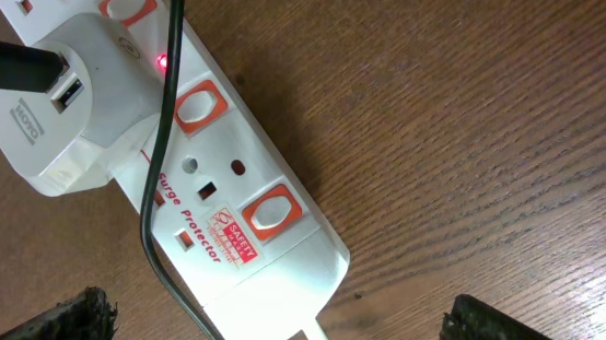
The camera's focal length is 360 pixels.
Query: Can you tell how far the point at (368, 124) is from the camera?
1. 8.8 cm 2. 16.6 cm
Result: 2
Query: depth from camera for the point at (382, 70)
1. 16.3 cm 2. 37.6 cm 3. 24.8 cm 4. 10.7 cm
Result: 1
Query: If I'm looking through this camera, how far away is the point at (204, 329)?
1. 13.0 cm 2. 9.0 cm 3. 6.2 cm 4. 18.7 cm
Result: 4
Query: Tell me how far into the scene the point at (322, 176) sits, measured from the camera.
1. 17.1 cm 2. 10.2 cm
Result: 1
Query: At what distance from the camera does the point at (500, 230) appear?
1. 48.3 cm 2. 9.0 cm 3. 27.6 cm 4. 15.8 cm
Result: 4
